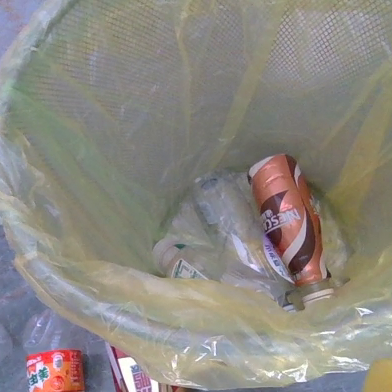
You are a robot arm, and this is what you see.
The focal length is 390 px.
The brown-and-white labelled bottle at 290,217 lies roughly 32 centimetres from the fingertips.
